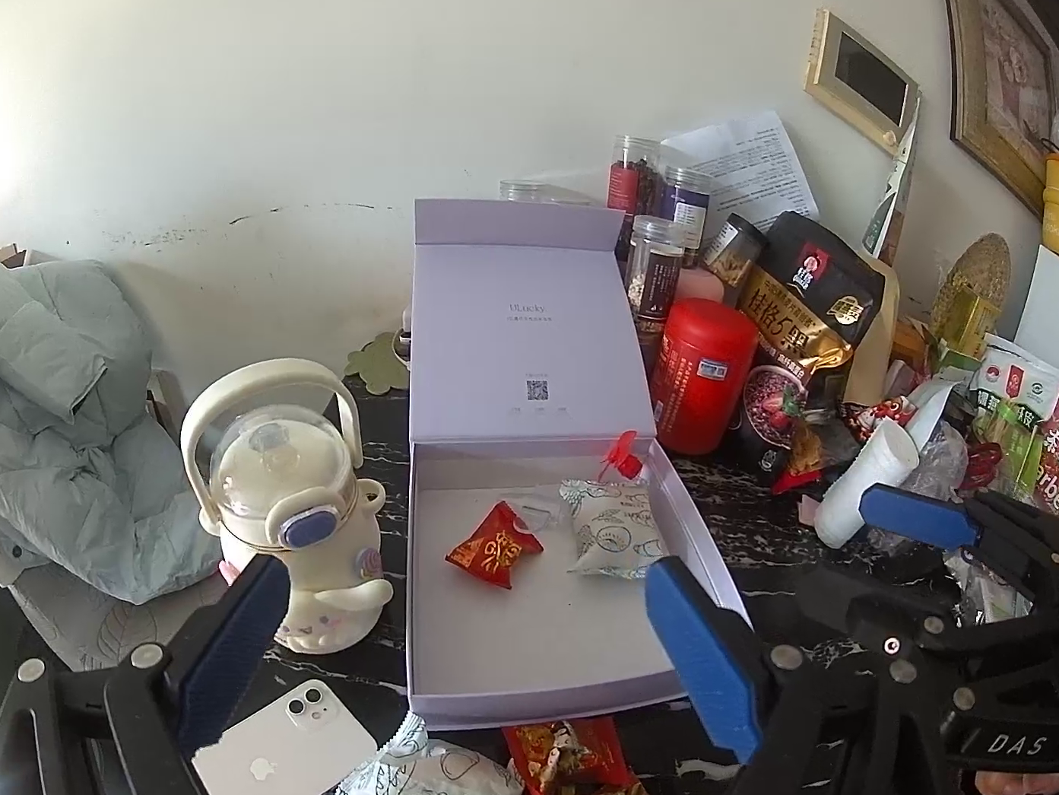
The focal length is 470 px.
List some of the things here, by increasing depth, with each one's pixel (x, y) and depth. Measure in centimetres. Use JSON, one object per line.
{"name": "white snack packet", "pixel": [617, 534], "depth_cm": 33.0}
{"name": "red snack packet", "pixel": [489, 554], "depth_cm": 33.8}
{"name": "red plastic canister", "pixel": [707, 348], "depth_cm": 40.8}
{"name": "lavender cardboard box", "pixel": [527, 367], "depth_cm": 42.4}
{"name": "clear jar", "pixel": [658, 250], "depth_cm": 42.4}
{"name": "clear jar", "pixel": [686, 192], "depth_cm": 44.2}
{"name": "white paper sheet", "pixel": [756, 168], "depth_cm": 45.6}
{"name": "clear jar", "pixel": [730, 255], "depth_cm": 47.1}
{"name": "clear jar", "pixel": [634, 187], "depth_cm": 47.7}
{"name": "clear jar", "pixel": [515, 190], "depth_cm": 51.3}

